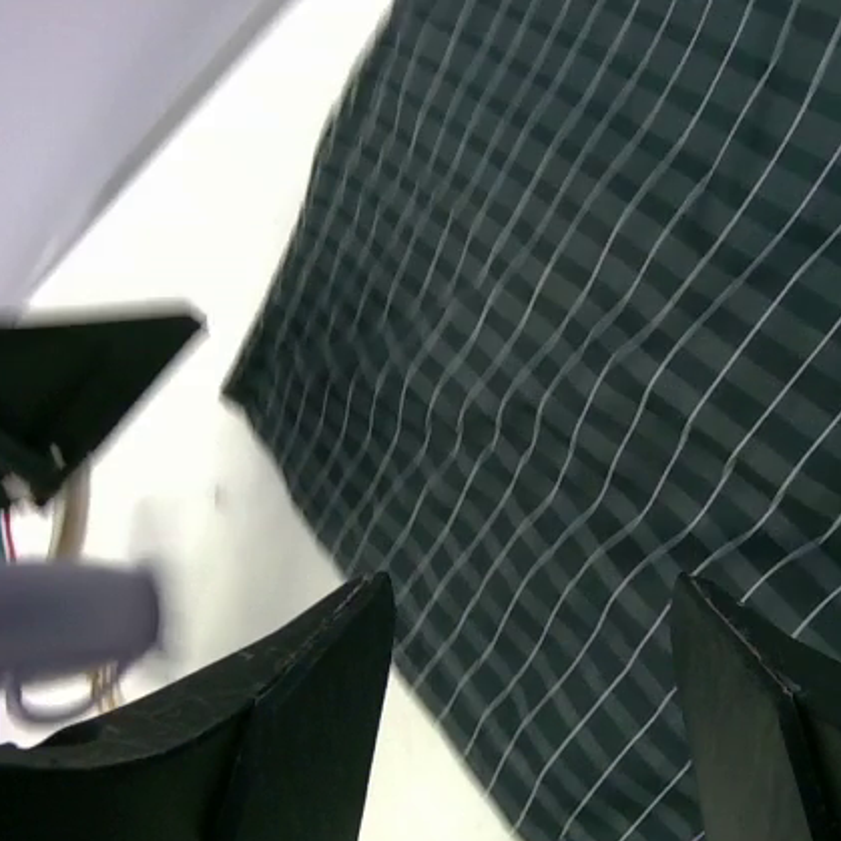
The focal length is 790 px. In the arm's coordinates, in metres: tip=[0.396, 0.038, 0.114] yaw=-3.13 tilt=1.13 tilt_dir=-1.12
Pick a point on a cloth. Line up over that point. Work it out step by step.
Cloth: pixel (757, 322)
Going straight down, the gripper lands at: (771, 579)
Offset right in the picture ≈ -0.001 m
Offset up in the picture ≈ 0.075 m
Picture right, in the arm's axes = (cos(yaw), sin(yaw)) = (cos(-3.13), sin(-3.13)) = (-1.000, -0.012)
Picture up, in the arm's axes = (-sin(yaw), cos(yaw)) = (0.012, -1.000)
Move = offset right × picture right + offset up × picture up = -0.001 × (-1.000, -0.012) + 0.075 × (0.012, -1.000) = (0.002, -0.075) m
Goal = tip + move = (0.396, 0.038) + (0.002, -0.075) = (0.398, -0.037) m
Length of the move = √(0.002² + (-0.075)²) = 0.075 m
Lined up to begin with (within 0.02 m)? 0.075 ≥ 0.02, so no
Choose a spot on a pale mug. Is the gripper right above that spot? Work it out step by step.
Pale mug: pixel (53, 621)
Going straight down, the gripper lands at: (771, 579)
Offset right in the picture ≈ -0.421 m
Offset up in the picture ≈ -0.028 m
Picture right, in the arm's axes = (cos(yaw), sin(yaw)) = (cos(-3.13), sin(-3.13)) = (-1.000, -0.012)
Picture up, in the arm's axes = (-sin(yaw), cos(yaw)) = (0.012, -1.000)
Move = offset right × picture right + offset up × picture up = -0.421 × (-1.000, -0.012) + (-0.028) × (0.012, -1.000) = (0.421, 0.033) m
Goal = tip + move = (0.396, 0.038) + (0.421, 0.033) = (0.817, 0.071) m
Length of the move = √(0.421² + 0.033²) = 0.422 m
Lined up (within 0.02 m)? 0.422 ≥ 0.02, so no
